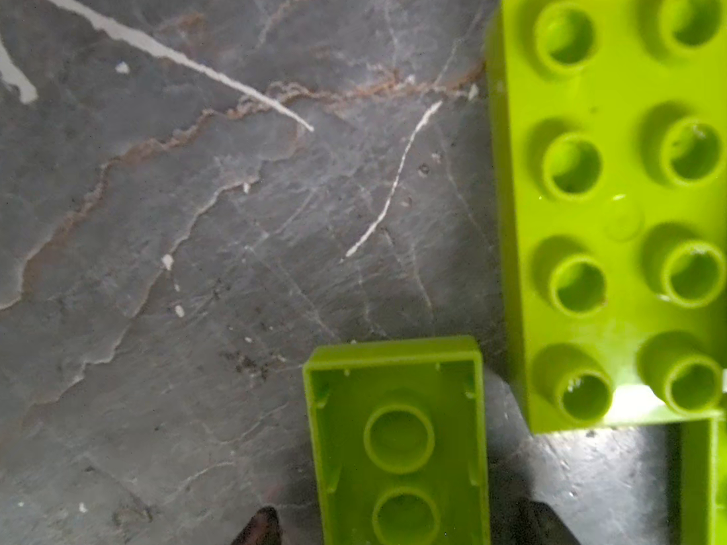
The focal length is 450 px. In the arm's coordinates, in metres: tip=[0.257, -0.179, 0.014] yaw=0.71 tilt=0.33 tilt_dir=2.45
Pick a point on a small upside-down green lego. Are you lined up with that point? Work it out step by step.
Small upside-down green lego: pixel (401, 506)
Spot straight below the gripper: (399, 542)
Error right in the image ≈ 0.001 m
Error up in the image ≈ 0.012 m
Image right, in the arm's axes = (cos(yaw), sin(yaw)) = (cos(0.71), sin(0.71)) = (0.758, 0.652)
Image up, in the arm's axes = (-sin(yaw), cos(yaw)) = (-0.652, 0.758)
Move = error right * image right + error up * image up = 0.001 * (0.758, 0.652) + 0.012 * (-0.652, 0.758) = (-0.007, 0.010) m
New position = tip + move = (0.257, -0.179) + (-0.007, 0.010) = (0.250, -0.169) m
Length of the move = sqrt((-0.007)^2 + 0.010^2) = 0.012 m
Lined up (within 0.02 m)? 0.012 < 0.02, so yes
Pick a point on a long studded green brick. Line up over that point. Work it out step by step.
Long studded green brick: pixel (618, 190)
Spot straight below the gripper: (399, 542)
Error right in the image ≈ 0.034 m
Error up in the image ≈ 0.067 m
Image right, in the arm's axes = (cos(yaw), sin(yaw)) = (cos(0.71), sin(0.71)) = (0.758, 0.652)
Image up, in the arm's axes = (-sin(yaw), cos(yaw)) = (-0.652, 0.758)
Move = error right * image right + error up * image up = 0.034 * (0.758, 0.652) + 0.067 * (-0.652, 0.758) = (-0.018, 0.073) m
New position = tip + move = (0.257, -0.179) + (-0.018, 0.073) = (0.239, -0.106) m
Length of the move = sqrt((-0.018)^2 + 0.073^2) = 0.075 m
Lined up before moving (within 0.02 m)? 0.075 >= 0.02, so no
